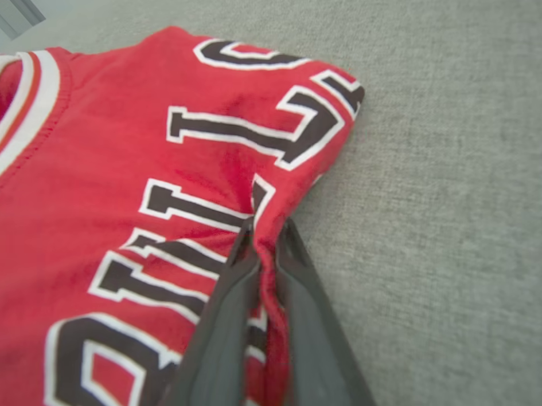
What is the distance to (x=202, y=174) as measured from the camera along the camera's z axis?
106 mm

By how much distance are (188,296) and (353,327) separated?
48 millimetres

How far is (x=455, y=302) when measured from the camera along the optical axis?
75mm

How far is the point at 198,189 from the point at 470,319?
3.59 inches

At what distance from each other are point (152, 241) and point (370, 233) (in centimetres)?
7.4

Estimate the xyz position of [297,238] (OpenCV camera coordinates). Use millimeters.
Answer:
(8, 11, 85)

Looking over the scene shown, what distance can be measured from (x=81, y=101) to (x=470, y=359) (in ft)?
0.562

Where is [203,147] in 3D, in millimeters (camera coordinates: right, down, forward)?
(-25, -21, 104)

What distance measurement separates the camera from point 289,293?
71 millimetres

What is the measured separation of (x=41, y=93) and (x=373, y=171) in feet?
0.519

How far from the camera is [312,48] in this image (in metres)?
0.137

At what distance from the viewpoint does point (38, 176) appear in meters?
0.115

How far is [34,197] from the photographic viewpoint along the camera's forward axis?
11.1cm

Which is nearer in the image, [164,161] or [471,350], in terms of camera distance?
[471,350]

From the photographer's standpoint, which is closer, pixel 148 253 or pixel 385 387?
pixel 385 387

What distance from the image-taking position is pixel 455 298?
7.5 cm

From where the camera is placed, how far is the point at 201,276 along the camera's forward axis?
0.292 feet

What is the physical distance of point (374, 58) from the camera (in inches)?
4.88

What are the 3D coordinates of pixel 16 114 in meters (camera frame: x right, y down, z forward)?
(-0.124, -0.043, 0.128)

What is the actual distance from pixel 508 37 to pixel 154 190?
153mm
